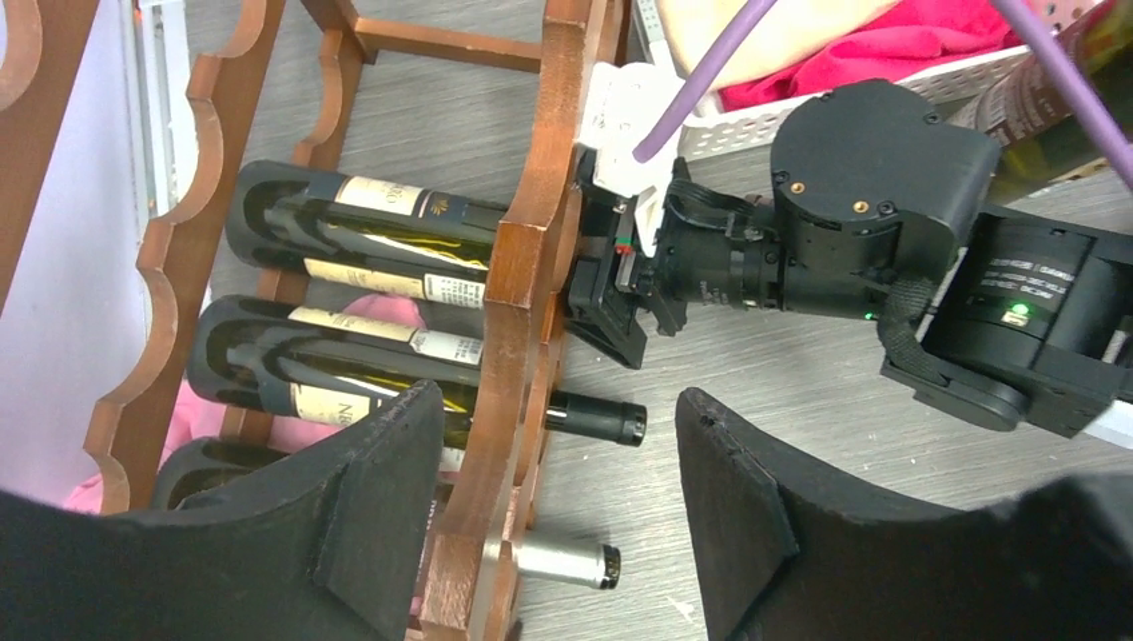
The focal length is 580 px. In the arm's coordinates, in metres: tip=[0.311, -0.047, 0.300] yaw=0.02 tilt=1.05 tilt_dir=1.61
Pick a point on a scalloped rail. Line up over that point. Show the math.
Scalloped rail: at (131, 413)
Spot straight below the gripper: (574, 412)
Gap right in the picture ≈ -0.225 m
Gap up in the picture ≈ -0.002 m
Picture right, in the arm's axes = (cos(yaw), sin(yaw)) = (cos(0.02), sin(0.02)) = (1.000, 0.020)
Picture up, in the arm's axes = (-sin(yaw), cos(yaw)) = (-0.020, 1.000)
Move = gap right · picture right + gap up · picture up = -0.225 · (1.000, 0.020) + (-0.002) · (-0.020, 1.000) = (-0.225, -0.007) m
Target = tip + move = (0.311, -0.047) + (-0.225, -0.007) = (0.086, -0.054) m
Length of the move = √((-0.225)² + (-0.007)²) = 0.225 m
Lined up already (within 0.02 m)? 0.225 ≥ 0.02, so no
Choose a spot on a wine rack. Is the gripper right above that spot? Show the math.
Wine rack: at (485, 520)
Spot straight below the gripper: (574, 412)
Gap right in the picture ≈ -0.024 m
Gap up in the picture ≈ -0.037 m
Picture right, in the arm's axes = (cos(yaw), sin(yaw)) = (cos(0.02), sin(0.02)) = (1.000, 0.020)
Picture up, in the arm's axes = (-sin(yaw), cos(yaw)) = (-0.020, 1.000)
Move = gap right · picture right + gap up · picture up = -0.024 · (1.000, 0.020) + (-0.037) · (-0.020, 1.000) = (-0.023, -0.037) m
Target = tip + move = (0.311, -0.047) + (-0.023, -0.037) = (0.288, -0.084) m
Length of the move = √((-0.023)² + (-0.037)²) = 0.044 m
Lined up (within 0.02 m)? 0.044 ≥ 0.02, so no
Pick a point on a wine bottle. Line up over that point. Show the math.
Wine bottle: at (364, 233)
Spot straight below the gripper: (574, 412)
Gap right in the picture ≈ -0.132 m
Gap up in the picture ≈ 0.112 m
Picture right, in the arm's axes = (cos(yaw), sin(yaw)) = (cos(0.02), sin(0.02)) = (1.000, 0.020)
Picture up, in the arm's axes = (-sin(yaw), cos(yaw)) = (-0.020, 1.000)
Move = gap right · picture right + gap up · picture up = -0.132 · (1.000, 0.020) + 0.112 · (-0.020, 1.000) = (-0.134, 0.109) m
Target = tip + move = (0.311, -0.047) + (-0.134, 0.109) = (0.177, 0.062) m
Length of the move = √((-0.134)² + 0.109²) = 0.173 m
Lined up already (within 0.02 m)? 0.173 ≥ 0.02, so no
